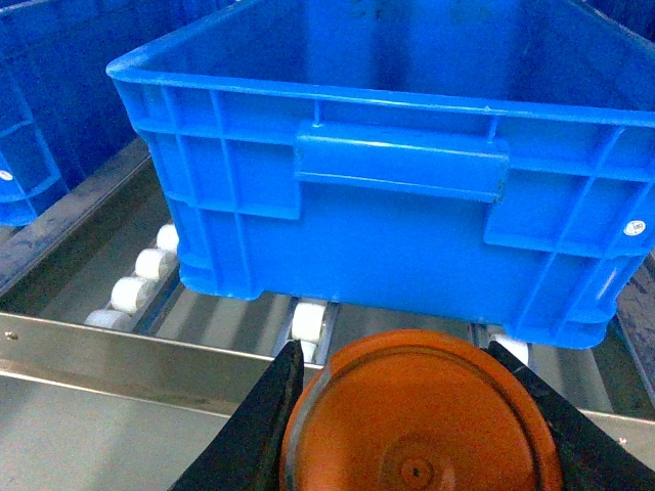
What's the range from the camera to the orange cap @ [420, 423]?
6.7 cm

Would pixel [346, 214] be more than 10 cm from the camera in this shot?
Yes

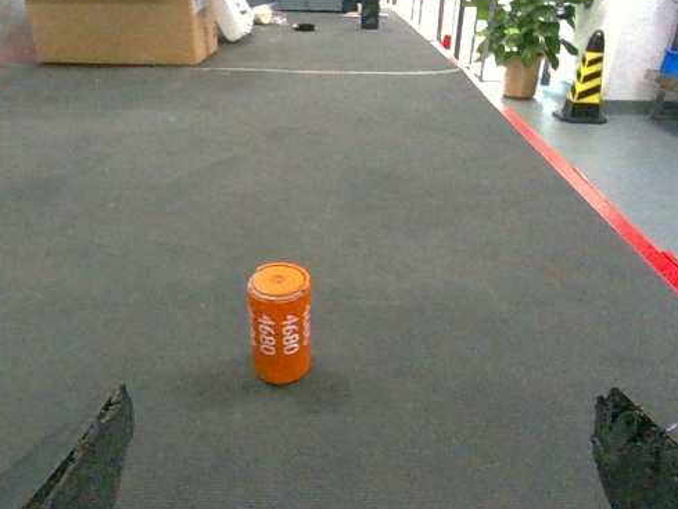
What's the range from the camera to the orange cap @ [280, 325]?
38.1 cm

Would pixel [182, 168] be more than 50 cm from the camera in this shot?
Yes

